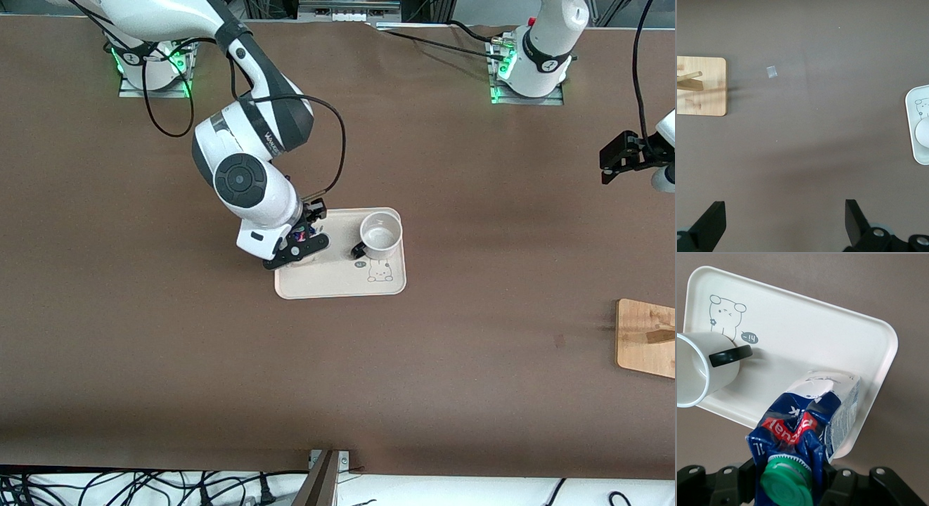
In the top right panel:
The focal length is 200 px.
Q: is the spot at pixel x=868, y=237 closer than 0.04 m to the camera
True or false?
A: false
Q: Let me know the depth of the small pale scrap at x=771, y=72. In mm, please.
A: 558 mm
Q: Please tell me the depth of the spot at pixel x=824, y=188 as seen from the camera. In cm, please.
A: 58.9 cm
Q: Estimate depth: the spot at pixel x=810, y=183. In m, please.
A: 0.588 m
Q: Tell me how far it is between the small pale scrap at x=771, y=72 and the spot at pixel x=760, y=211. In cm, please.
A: 40.5 cm
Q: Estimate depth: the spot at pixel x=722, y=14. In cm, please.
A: 54.4 cm
